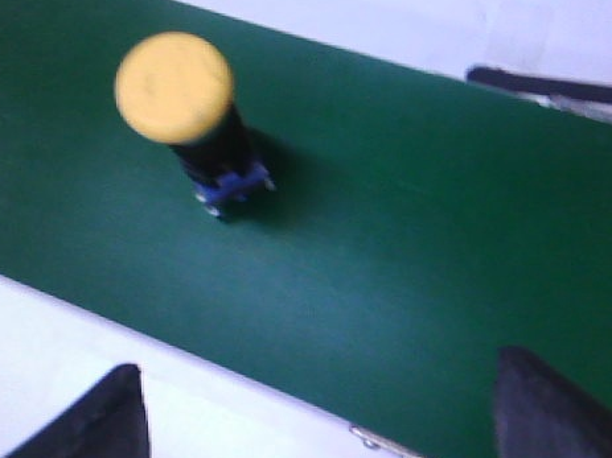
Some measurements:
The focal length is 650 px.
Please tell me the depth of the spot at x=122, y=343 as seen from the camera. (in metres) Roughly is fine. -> 0.34 m
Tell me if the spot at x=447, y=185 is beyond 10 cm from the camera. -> yes
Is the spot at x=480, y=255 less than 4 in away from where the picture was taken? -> no
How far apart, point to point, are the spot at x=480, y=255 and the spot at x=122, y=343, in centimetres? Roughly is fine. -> 19 cm
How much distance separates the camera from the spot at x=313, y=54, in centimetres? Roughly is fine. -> 29 cm
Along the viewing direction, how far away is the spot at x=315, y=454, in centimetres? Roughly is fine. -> 31 cm
